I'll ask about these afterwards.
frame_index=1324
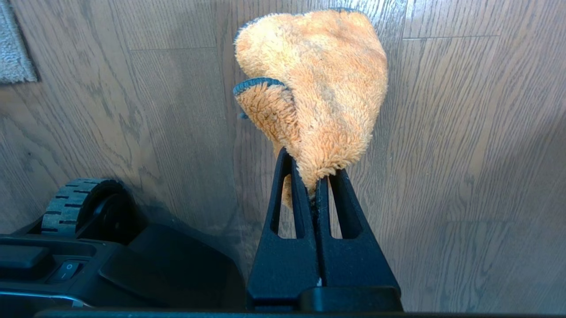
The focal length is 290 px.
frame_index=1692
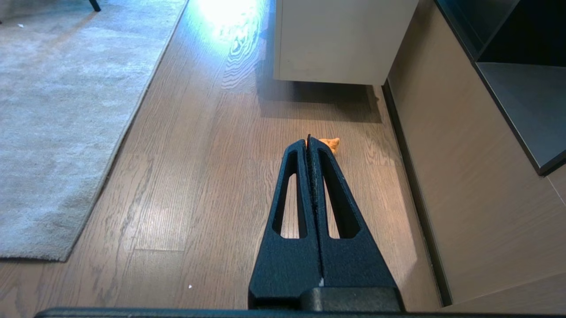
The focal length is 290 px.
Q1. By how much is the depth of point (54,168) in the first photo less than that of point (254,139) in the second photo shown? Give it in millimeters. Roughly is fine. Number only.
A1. 444

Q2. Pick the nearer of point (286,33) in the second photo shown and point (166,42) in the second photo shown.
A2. point (286,33) in the second photo shown

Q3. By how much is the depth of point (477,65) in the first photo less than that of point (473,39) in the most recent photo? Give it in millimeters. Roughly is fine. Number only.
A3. 233

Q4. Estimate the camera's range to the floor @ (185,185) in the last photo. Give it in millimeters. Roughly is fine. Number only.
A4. 833

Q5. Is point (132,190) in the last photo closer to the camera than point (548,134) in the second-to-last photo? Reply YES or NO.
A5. NO

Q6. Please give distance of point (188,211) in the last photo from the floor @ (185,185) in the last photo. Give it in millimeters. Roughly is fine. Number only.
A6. 85

